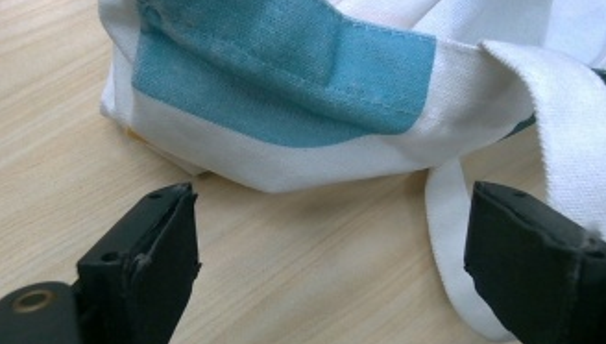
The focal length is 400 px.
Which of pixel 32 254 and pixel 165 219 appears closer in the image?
pixel 165 219

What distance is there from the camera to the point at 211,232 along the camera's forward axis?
174 mm

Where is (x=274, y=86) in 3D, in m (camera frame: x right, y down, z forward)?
(-0.009, -0.027, 0.125)

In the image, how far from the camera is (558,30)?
20.8 cm

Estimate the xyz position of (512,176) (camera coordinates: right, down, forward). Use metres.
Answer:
(0.102, 0.002, 0.195)

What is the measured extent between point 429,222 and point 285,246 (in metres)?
0.065

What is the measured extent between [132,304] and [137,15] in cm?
8.7

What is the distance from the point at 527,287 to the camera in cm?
7.8

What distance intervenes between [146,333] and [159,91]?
0.082 metres

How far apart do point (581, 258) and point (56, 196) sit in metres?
0.186

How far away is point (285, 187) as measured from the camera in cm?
15.7

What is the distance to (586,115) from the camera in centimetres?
10.4

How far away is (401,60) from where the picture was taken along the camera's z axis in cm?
12.9

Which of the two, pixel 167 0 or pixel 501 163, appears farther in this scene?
pixel 501 163

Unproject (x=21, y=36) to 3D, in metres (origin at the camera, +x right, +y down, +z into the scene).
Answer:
(-0.145, -0.070, 0.205)

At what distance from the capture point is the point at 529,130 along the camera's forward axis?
205 millimetres

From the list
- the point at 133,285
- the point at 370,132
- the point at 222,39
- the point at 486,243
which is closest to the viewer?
the point at 133,285

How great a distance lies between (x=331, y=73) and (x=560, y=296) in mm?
86

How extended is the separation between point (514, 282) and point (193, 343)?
0.398 feet

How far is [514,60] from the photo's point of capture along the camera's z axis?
11.5 centimetres

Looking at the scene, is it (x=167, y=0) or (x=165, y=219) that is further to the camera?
(x=167, y=0)

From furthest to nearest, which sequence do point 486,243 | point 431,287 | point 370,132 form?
1. point 431,287
2. point 370,132
3. point 486,243

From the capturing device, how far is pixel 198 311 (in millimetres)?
160
